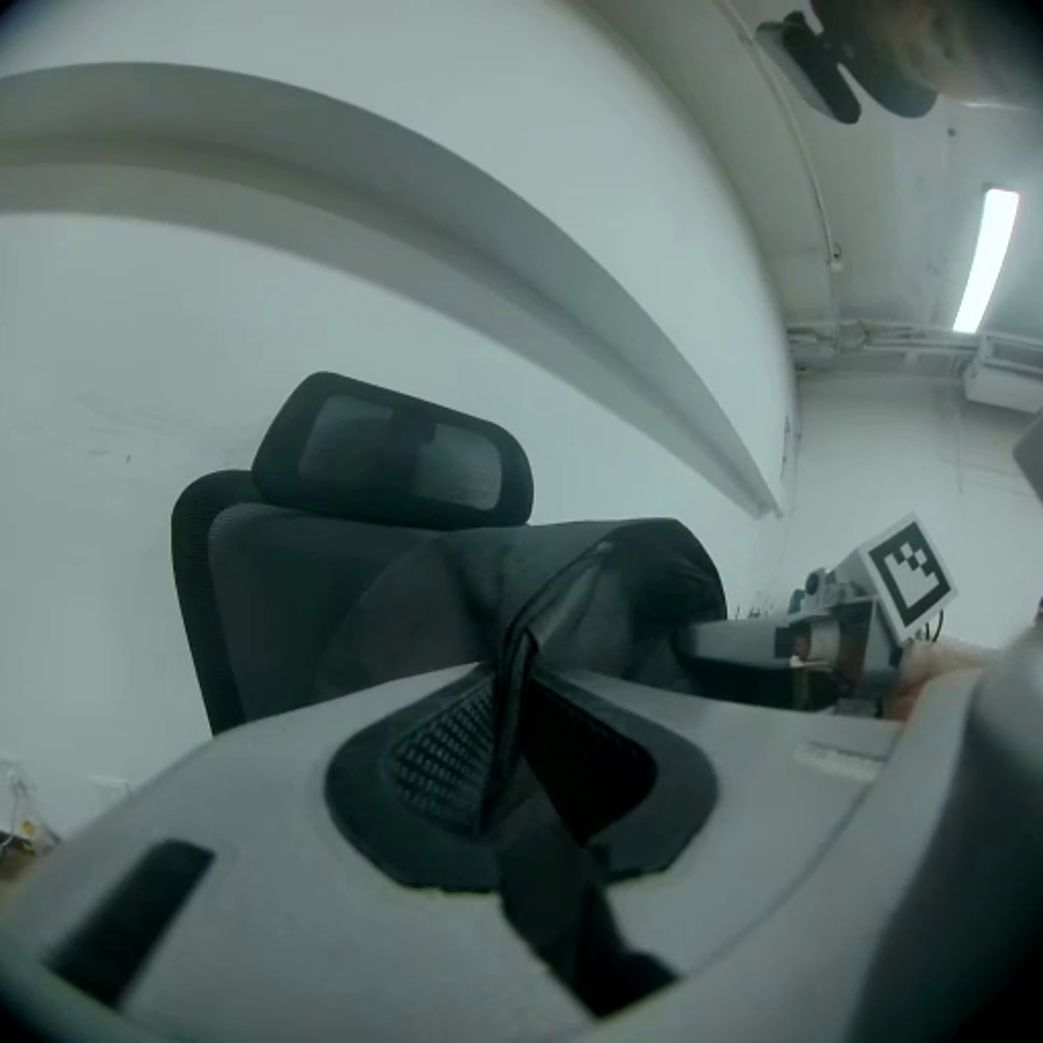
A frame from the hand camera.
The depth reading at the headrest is 39.4 cm.
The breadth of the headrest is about 17.8 cm.
